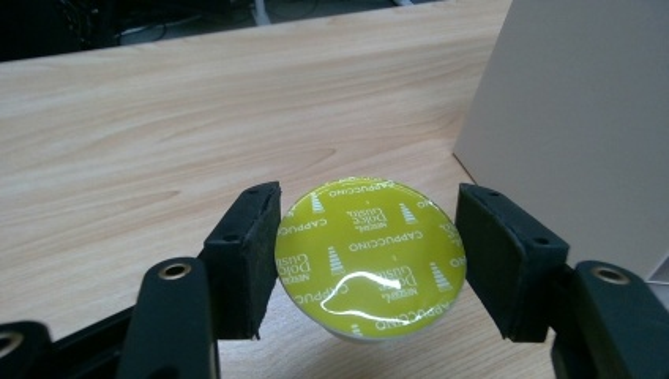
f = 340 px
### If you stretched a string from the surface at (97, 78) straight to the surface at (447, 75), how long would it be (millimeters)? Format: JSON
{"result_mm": 279}

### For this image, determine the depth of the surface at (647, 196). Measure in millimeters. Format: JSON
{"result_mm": 119}

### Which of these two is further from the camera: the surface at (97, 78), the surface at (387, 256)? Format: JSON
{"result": "surface at (97, 78)"}

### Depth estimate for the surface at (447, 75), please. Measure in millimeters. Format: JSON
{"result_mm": 283}

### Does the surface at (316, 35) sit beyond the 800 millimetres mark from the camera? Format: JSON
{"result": false}

